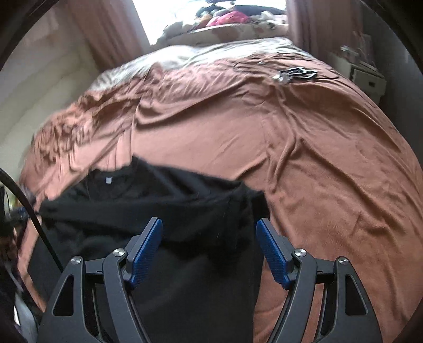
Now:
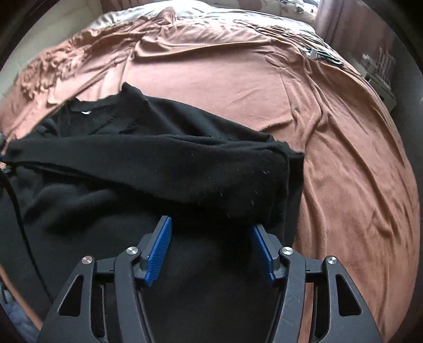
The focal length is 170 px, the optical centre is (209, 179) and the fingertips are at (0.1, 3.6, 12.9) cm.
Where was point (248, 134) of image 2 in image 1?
[224, 185]
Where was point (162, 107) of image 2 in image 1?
[164, 173]
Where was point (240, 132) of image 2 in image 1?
[219, 185]
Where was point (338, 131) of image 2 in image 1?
[313, 152]
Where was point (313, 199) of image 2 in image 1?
[285, 223]
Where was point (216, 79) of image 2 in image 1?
[203, 136]
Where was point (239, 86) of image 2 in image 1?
[222, 138]
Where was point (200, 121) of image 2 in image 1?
[191, 181]
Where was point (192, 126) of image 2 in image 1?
[184, 184]
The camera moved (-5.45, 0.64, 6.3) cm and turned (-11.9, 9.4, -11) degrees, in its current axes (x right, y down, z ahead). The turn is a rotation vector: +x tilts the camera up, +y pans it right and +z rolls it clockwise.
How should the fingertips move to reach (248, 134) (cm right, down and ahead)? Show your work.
Match in image 1: (224, 185)
Lens distortion: small
With the camera's turn undone = (224, 185) rotated by (11.9, -9.4, 11) degrees = (198, 150)
Shift in x = 198 - 248 = -50 px
Pixels from centre = 198 - 209 = -11 px
Depth = (focal length · move right - pixels from centre · move ahead) / shift = (170 · (-5.45) - (-11) · 6.3) / (-50) = (-926.5 - (-69.3)) / (-50) = -857.2 / (-50) = 17.1 cm
Right of the camera ≈ 4.1 cm
Down from the camera ≈ -4.7 cm
From the fingertips = (right, down, depth) - fingertips = (4.1, -4.7, 17.1) - (0.1, 3.6, 12.9) = (4.0, -8.3, 4.2) cm
If I closed now, would that point be between the fingertips? no
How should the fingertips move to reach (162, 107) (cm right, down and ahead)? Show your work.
Match in image 1: (164, 173)
Lens distortion: small
With the camera's turn undone = (164, 173) rotated by (11.9, -9.4, 11) degrees = (136, 123)
Shift in x = 136 - 162 = -26 px
Pixels from centre = 136 - 209 = -73 px
Depth = (focal length · move right - pixels from centre · move ahead) / shift = (170 · (-5.45) - (-73) · 6.3) / (-26) = (-926.5 - (-459.9)) / (-26) = -466.6 / (-26) = 17.9 cm
Right of the camera ≈ -5.3 cm
Down from the camera ≈ -8.4 cm
From the fingertips = (right, down, depth) - fingertips = (-5.3, -8.4, 17.9) - (0.1, 3.6, 12.9) = (-5.4, -12.0, 5.0) cm
If I closed now, would that point be between the fingertips? no
